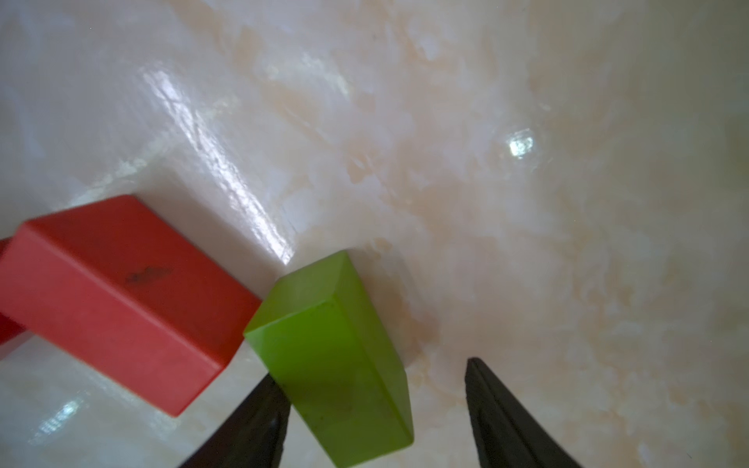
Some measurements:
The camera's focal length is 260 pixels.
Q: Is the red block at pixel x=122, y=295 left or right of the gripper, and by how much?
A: Roughly 2.8 in to the left for the red block at pixel x=122, y=295.
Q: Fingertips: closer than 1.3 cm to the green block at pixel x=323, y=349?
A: No.
